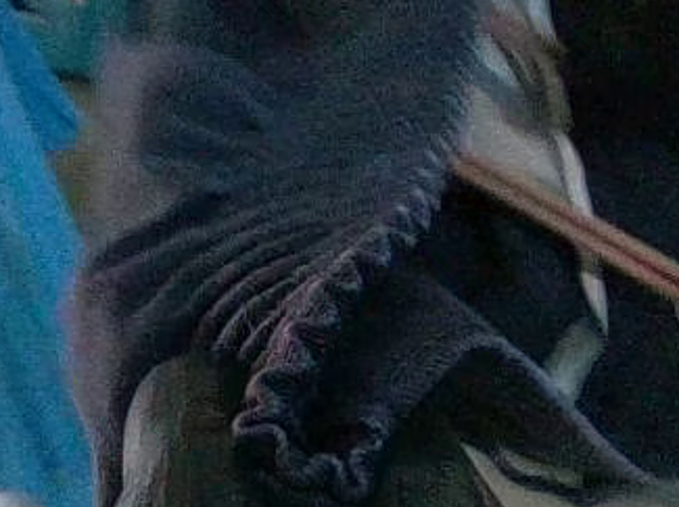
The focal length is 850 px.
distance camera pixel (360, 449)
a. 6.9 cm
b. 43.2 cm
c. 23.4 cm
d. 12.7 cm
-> a
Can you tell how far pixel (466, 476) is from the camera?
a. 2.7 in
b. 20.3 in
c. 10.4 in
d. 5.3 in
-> a
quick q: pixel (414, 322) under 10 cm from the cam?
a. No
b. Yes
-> b
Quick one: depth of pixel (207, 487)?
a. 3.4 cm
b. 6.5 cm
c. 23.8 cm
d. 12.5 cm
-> b
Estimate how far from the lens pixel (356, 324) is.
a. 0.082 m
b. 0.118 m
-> a
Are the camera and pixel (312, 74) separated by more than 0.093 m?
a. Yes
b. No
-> a
